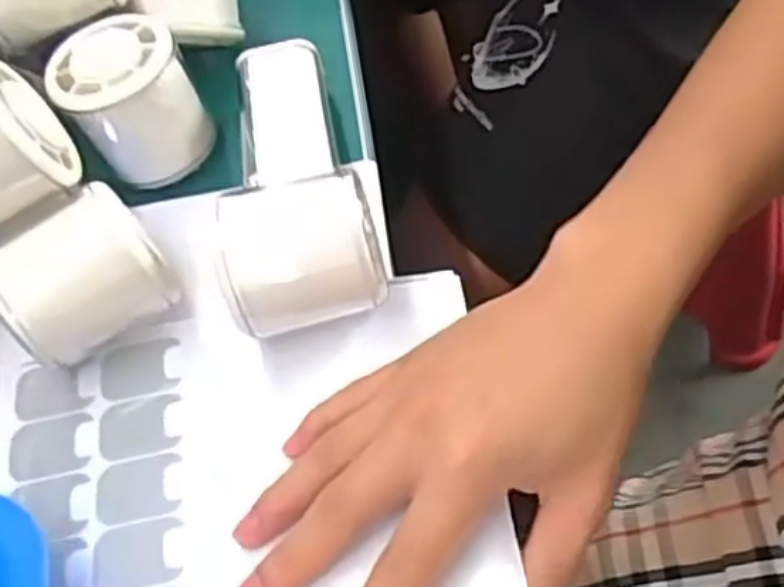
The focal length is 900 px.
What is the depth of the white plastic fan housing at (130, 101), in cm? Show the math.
Opposite edges: (89, 23), (169, 185)
True size ≈ 8.1 cm
Size in the image = √((169 - 89)² + (185 - 23)²) = 181 px
Depth = focal length × true size / size in the image = 900 × 8.1 / 181 = 40.3 cm
